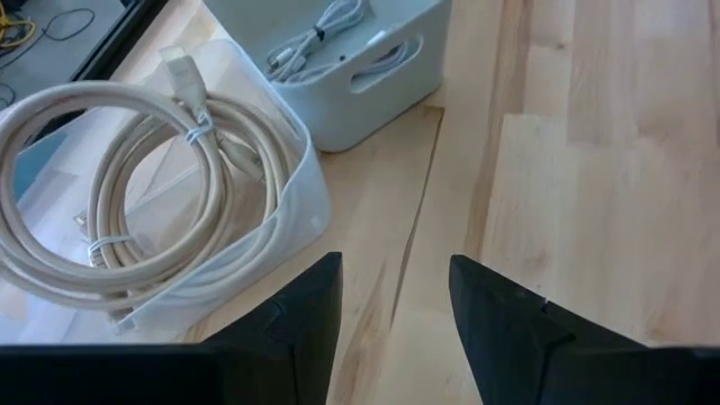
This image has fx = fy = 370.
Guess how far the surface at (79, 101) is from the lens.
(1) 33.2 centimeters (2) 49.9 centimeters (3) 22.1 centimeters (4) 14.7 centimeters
3
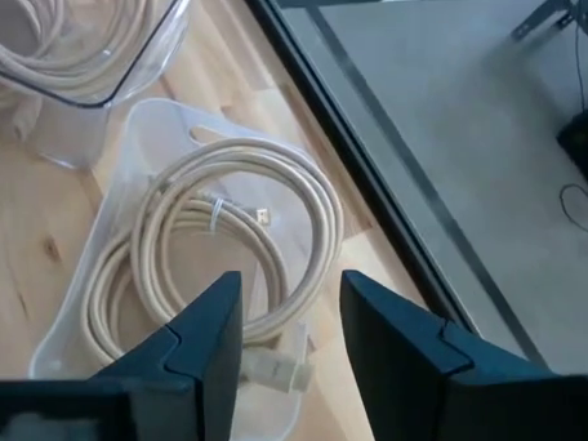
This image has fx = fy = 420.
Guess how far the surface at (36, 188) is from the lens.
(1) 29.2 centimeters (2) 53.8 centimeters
1
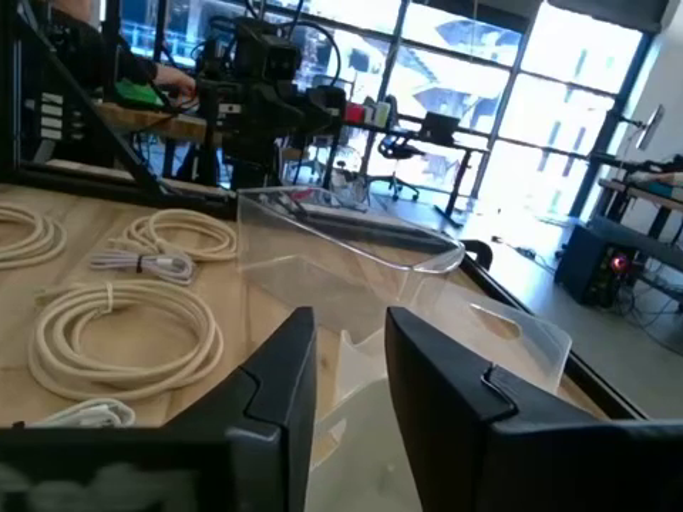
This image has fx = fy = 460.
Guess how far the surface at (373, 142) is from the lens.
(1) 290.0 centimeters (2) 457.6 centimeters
2
